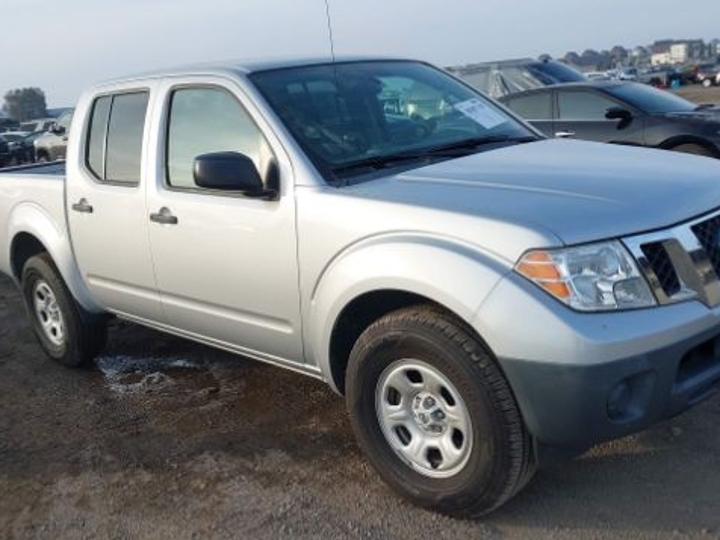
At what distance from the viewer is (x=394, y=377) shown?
3201mm

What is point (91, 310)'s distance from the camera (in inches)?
200

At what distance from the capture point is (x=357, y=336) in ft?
11.5

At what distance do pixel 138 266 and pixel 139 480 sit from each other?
3.93 ft

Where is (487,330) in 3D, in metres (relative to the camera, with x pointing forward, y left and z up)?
(2.78, -0.44, -0.21)

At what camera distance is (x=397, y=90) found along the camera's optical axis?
4198mm

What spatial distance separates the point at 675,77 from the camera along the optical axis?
4791cm

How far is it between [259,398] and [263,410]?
0.18 metres

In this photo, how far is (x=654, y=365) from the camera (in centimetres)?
270

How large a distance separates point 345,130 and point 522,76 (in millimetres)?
9158

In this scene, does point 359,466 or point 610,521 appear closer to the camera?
point 610,521

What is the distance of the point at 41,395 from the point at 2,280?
4.24 meters

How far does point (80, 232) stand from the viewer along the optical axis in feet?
15.8

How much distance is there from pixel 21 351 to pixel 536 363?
15.1 ft

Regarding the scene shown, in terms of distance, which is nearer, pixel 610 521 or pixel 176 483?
pixel 610 521

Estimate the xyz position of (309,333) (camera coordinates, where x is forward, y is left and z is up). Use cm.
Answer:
(356, 23, -28)

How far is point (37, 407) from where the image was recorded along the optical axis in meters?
4.83

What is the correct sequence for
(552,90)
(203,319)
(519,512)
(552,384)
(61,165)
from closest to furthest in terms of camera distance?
(552,384)
(519,512)
(203,319)
(61,165)
(552,90)

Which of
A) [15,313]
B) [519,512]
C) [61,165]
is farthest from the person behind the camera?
[15,313]

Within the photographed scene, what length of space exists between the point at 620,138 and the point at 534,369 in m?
7.32

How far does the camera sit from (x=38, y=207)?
5196 millimetres

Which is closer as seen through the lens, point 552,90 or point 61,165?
point 61,165

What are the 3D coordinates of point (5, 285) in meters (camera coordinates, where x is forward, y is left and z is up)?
(8.51, 3.77, -0.16)
